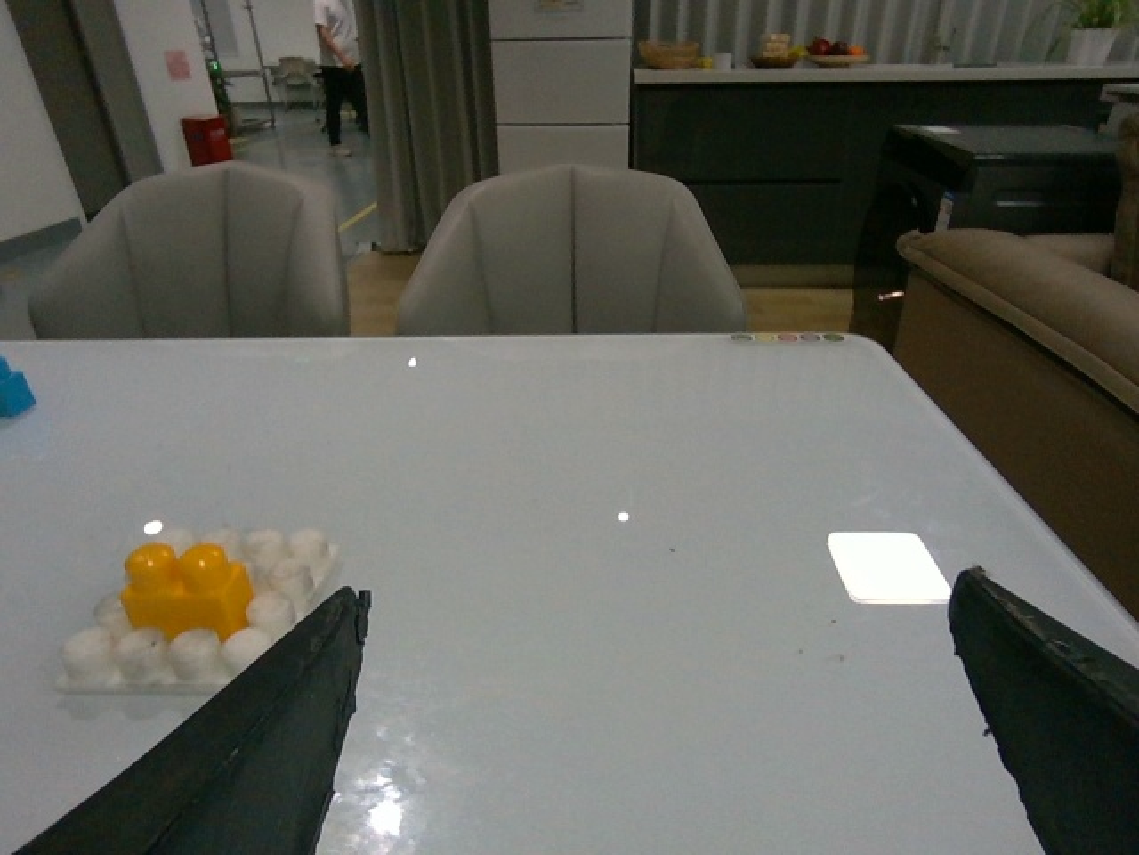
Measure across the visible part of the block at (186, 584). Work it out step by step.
Real size ≈ 4.7 cm
Edges: (186, 551), (186, 631)
Size in the image = 631 − 551 = 80 px
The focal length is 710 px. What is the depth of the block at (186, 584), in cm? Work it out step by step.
Depth = focal length × real size ÷ size in the image = 710 × 4.7 ÷ 80 = 41.7 cm
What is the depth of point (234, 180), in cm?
107.8
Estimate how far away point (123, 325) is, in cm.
110.1
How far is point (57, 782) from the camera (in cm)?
36.4
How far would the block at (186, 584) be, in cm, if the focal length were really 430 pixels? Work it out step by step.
Depth = focal length × real size ÷ size in the image = 430 × 4.7 ÷ 80 = 25.3 cm
